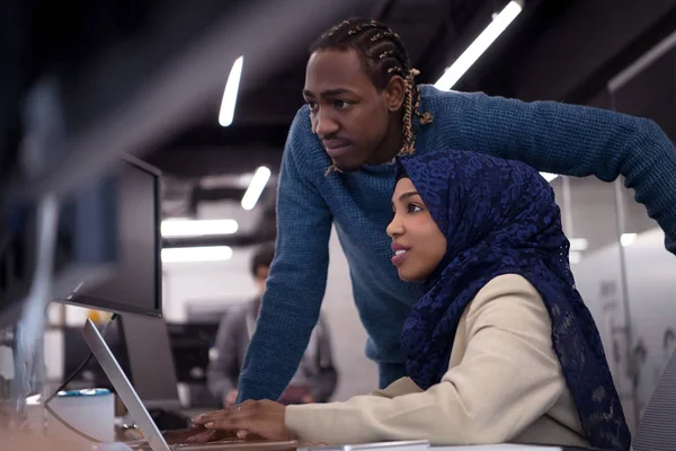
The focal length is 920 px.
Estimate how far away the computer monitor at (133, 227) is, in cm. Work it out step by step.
Edges: (158, 169), (102, 310)
True span ≈ 31.6 cm
Span in the image = √((158 - 102)² + (310 - 169)²) = 152 px
Depth = focal length · true span / span in the image = 920 · 31.6 / 152 = 191.3 cm
